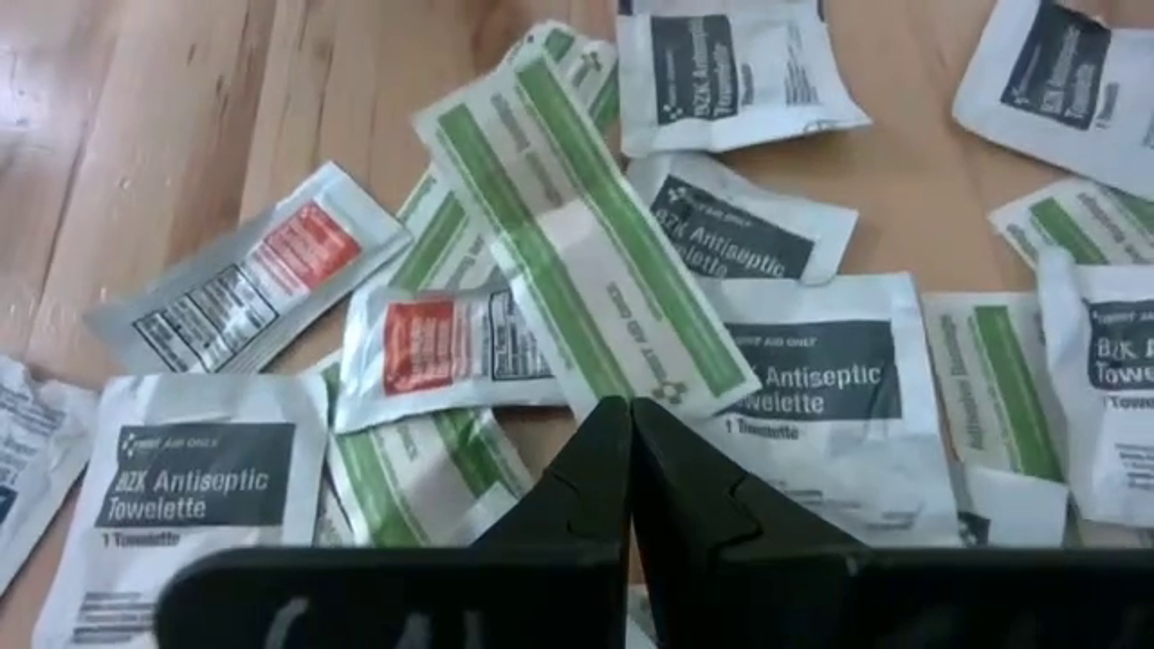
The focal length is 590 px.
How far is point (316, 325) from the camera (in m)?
0.128
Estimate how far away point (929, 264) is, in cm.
12.9
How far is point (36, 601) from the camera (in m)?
0.110
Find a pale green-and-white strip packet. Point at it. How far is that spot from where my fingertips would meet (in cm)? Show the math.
Where the fingertips would meet: at (634, 431), depth: about 11.0 cm
Pale green-and-white strip packet: at (635, 341), depth: about 11.8 cm
Ahead = object depth - fingertip depth = 11.8 - 11.0 = 0.8 cm
Right of the fingertips: about 0.1 cm
Down from the fingertips: about -1.7 cm
Distance = sqrt(ahead^2 + right^2 + down^2) = sqrt(0.8^2 + 0.1^2 + (-1.7)^2) = 1.9 cm
